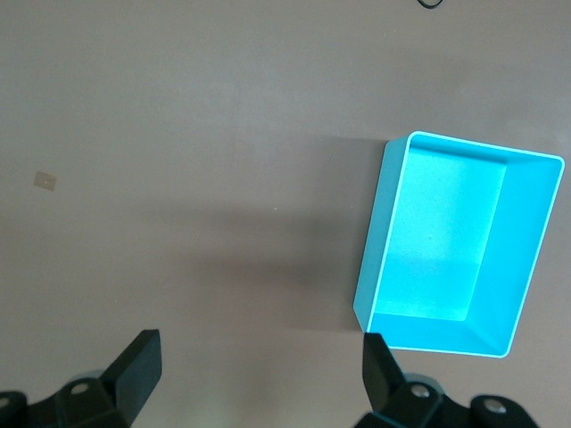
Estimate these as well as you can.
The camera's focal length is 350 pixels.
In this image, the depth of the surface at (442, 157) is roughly 0.57 m.
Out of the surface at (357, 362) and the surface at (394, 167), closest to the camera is the surface at (394, 167).
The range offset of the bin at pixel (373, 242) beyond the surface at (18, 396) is 0.44 m.
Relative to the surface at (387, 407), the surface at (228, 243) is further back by 0.47 m.
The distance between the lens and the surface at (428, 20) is 0.53 m.
